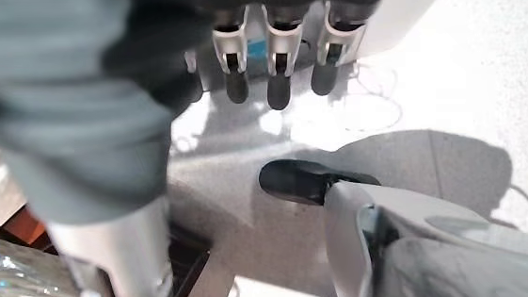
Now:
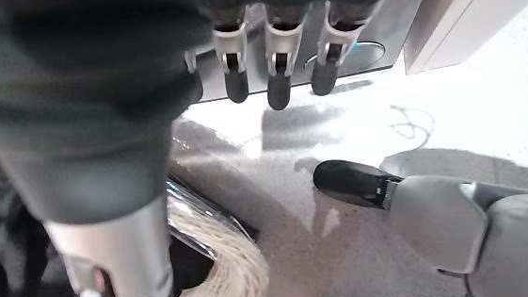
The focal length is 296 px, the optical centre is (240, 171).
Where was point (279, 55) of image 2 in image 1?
on the gripper
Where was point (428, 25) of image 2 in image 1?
hidden
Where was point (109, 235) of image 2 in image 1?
on the gripper
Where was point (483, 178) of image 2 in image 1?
[425, 164]
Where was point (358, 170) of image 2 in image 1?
[301, 169]
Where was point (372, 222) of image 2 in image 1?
[322, 219]
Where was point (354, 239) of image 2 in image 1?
[306, 237]
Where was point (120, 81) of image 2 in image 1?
on the gripper
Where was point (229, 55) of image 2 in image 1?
on the gripper
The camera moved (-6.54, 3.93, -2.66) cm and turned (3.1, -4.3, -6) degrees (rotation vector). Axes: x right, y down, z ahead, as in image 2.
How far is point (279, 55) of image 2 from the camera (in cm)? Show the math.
Match in image 1: it moves with the camera, so can't triangulate
Depth: about 15.8 cm
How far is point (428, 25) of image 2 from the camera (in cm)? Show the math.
Match in image 1: hidden, so can't triangulate
Depth: about 42.0 cm
